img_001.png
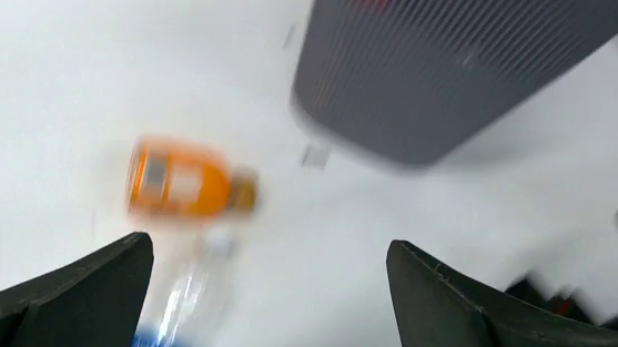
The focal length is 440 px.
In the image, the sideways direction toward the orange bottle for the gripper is left.
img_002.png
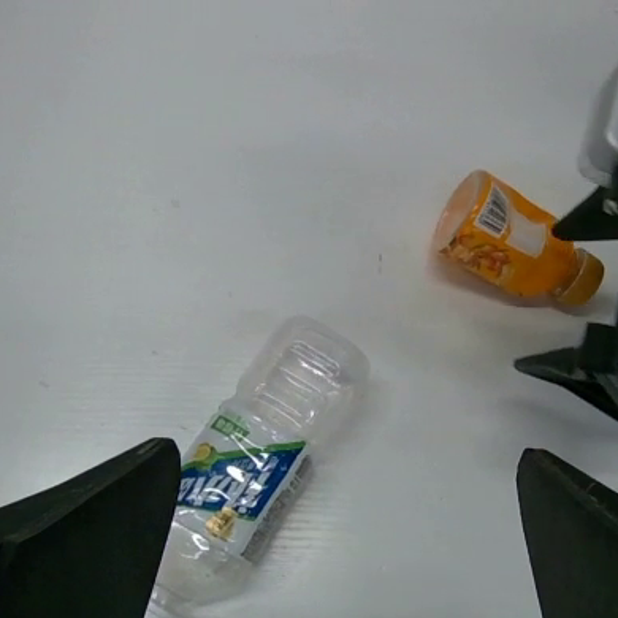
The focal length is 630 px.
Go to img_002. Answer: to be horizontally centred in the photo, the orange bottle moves left.
